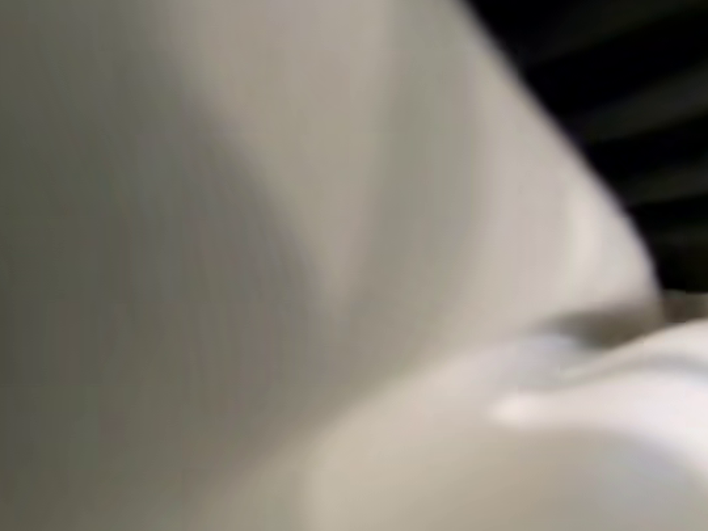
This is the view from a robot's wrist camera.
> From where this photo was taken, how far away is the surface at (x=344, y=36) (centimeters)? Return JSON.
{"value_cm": 8.4}
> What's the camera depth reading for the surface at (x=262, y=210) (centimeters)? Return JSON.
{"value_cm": 8.5}
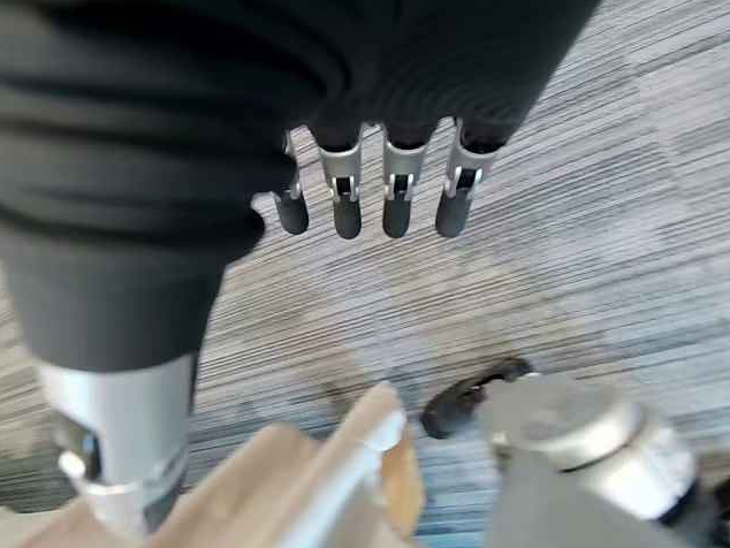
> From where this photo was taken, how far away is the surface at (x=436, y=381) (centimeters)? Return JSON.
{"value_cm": 52.3}
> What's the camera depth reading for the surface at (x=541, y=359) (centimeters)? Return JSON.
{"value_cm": 49.1}
